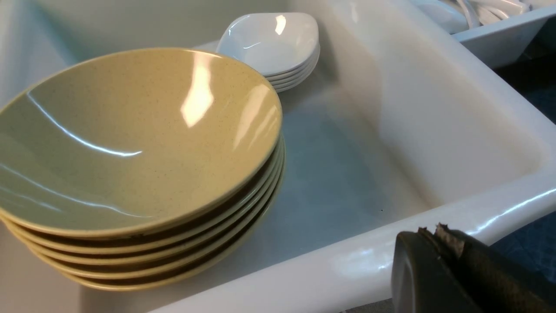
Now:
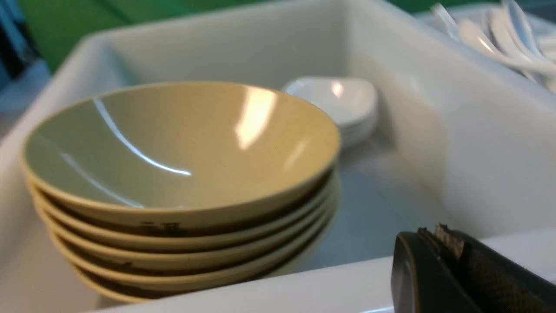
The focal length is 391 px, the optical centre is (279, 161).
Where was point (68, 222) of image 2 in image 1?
[45, 244]
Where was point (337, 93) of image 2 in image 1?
[281, 30]
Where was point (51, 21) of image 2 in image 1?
out of view
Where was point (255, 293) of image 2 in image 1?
[215, 297]
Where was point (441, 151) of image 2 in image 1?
[378, 91]
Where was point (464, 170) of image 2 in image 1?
[398, 111]
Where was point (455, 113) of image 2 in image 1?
[387, 58]
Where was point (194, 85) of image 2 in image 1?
[130, 55]
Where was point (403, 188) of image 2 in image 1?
[347, 125]
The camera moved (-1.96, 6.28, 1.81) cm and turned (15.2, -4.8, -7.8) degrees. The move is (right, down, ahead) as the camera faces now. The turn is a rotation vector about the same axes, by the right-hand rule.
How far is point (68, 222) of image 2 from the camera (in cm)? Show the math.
In image 1: (45, 244)
Lens distortion: small
With the camera's turn undone = (45, 244) rotated by (-15.2, 4.8, 7.8) degrees = (54, 321)
Shift in y = 321 - 222 = 99 px
Pixels from centre = 321 - 161 = 160 px
Depth = (focal length × move down - pixels from centre × move ahead) / shift = (391 × 6.28 - 160 × 1.81) / 99 = (2455.48 - 289.6) / 99 = 2165.88 / 99 = 21.9 cm
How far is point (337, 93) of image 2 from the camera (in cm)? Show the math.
In image 1: (281, 30)
Lens distortion: small
With the camera's turn undone = (281, 30) rotated by (-15.2, 4.8, 7.8) degrees = (323, 141)
Shift in y = 141 - 93 = 48 px
Pixels from centre = 141 - 161 = -20 px
Depth = (focal length × move down - pixels from centre × move ahead) / shift = (391 × 6.28 - (-20) × 1.81) / 48 = (2455.48 - (-36.2)) / 48 = 2491.68 / 48 = 51.9 cm
